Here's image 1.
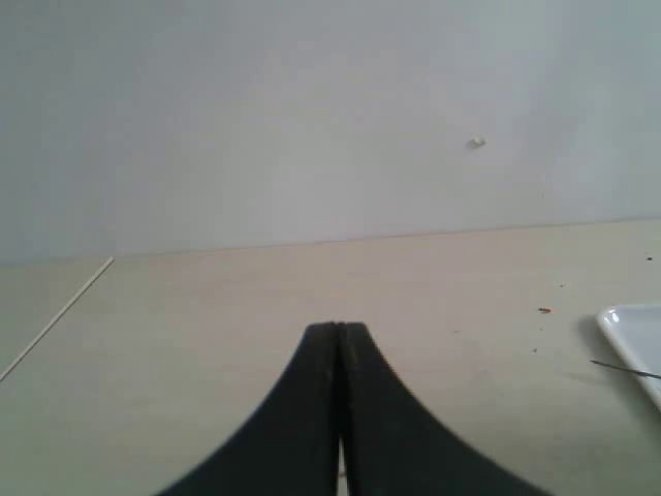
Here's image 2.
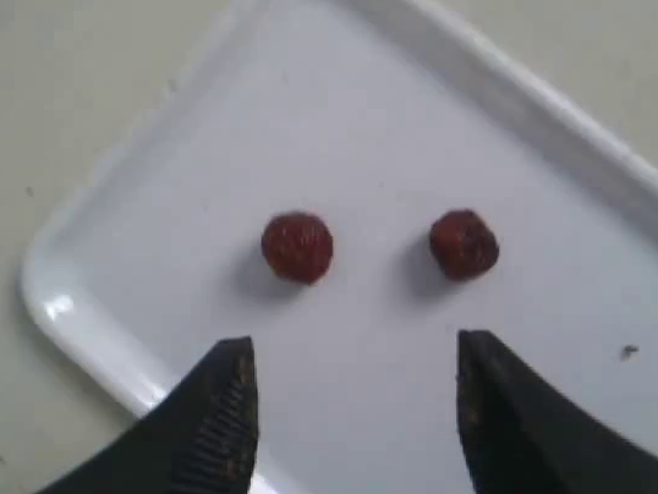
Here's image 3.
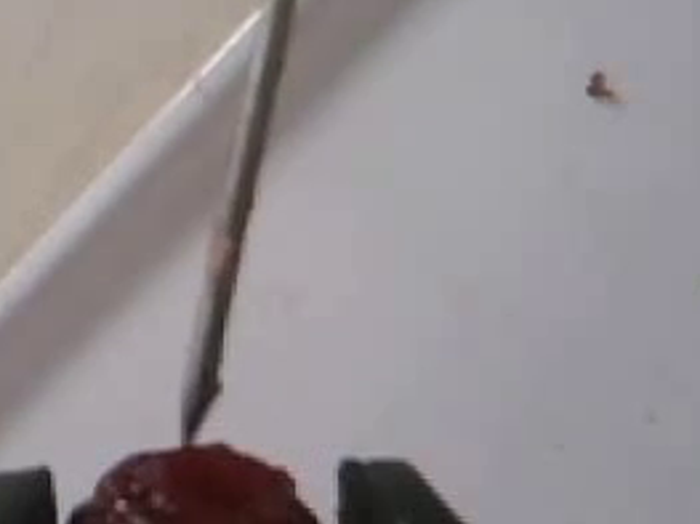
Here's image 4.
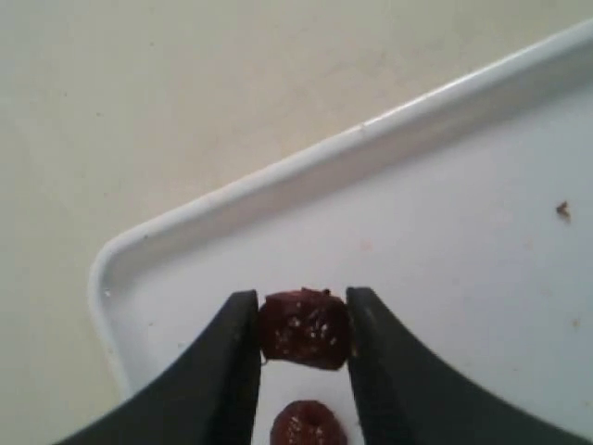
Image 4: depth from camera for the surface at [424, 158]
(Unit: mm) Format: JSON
{"result_mm": 169}
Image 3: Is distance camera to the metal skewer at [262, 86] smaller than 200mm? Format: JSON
{"result": false}
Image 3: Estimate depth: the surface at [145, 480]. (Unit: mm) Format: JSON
{"result_mm": 117}
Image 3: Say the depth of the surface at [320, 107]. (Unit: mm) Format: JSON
{"result_mm": 249}
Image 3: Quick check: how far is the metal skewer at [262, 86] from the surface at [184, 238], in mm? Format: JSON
{"result_mm": 33}
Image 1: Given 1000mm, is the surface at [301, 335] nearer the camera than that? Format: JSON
{"result": true}
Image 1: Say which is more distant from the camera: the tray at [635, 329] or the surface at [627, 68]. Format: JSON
{"result": "surface at [627, 68]"}
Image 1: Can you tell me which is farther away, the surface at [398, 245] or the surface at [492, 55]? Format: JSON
{"result": "surface at [398, 245]"}
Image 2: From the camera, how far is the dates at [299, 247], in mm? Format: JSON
{"result_mm": 211}
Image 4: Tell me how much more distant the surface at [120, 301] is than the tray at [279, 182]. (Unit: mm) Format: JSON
{"result_mm": 28}
